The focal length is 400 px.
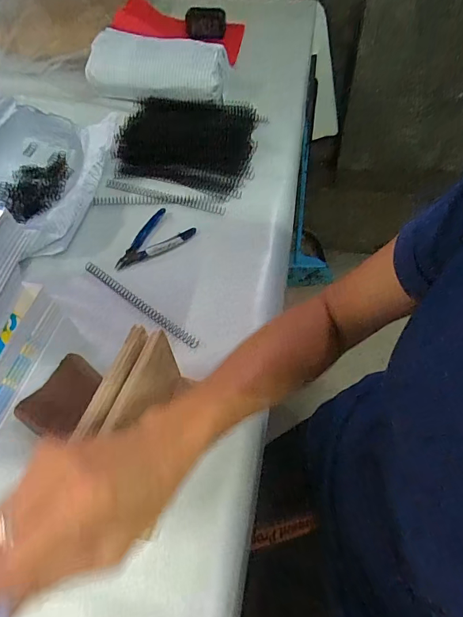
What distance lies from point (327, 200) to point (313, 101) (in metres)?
0.42

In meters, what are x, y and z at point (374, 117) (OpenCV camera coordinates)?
(0.487, -0.654, 1.383)

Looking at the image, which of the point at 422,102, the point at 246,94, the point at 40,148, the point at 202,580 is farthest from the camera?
the point at 422,102

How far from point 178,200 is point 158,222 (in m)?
0.06

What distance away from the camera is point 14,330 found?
1.504 ft

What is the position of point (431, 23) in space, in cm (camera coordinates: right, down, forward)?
(55.8, -79.4, 112.8)

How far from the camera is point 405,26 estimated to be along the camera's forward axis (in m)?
1.15

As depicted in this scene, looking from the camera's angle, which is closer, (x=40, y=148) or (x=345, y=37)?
(x=40, y=148)

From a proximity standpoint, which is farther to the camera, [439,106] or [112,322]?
[439,106]

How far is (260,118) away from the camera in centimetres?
75.2

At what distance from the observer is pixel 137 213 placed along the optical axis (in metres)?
0.64

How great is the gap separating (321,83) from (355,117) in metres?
0.25

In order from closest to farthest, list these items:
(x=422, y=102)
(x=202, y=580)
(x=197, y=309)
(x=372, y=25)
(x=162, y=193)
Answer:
(x=202, y=580)
(x=197, y=309)
(x=162, y=193)
(x=372, y=25)
(x=422, y=102)

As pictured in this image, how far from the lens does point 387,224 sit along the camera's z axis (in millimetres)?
1744

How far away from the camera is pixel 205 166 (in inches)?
26.93

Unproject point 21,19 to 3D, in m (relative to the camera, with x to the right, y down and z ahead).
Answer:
(-0.435, -0.598, 0.837)

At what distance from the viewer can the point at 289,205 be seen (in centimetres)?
64.5

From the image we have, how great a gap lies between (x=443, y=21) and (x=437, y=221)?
1.18 metres

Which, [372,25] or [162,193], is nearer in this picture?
[162,193]

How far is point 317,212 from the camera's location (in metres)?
1.58

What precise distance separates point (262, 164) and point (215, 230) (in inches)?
6.74

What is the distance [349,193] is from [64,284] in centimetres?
131.3

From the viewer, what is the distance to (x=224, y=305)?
20.78 inches
